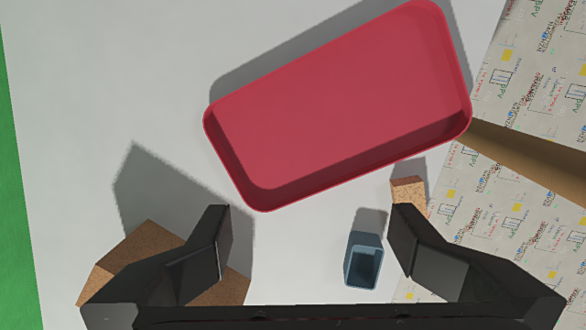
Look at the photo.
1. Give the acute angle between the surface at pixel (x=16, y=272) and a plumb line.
roughly 0°
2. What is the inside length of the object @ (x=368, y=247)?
roughly 7.5 cm
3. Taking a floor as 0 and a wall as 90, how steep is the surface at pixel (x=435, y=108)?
roughly 0°
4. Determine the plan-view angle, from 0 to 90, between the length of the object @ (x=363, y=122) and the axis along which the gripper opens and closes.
roughly 26°
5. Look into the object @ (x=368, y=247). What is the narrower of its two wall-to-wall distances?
roughly 4.5 cm
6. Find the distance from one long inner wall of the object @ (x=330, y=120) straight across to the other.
roughly 18.2 cm
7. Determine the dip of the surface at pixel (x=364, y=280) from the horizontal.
roughly 90°
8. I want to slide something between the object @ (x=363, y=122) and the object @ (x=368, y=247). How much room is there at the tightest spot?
roughly 9.5 cm
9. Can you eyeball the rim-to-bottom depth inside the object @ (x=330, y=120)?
roughly 2.5 cm
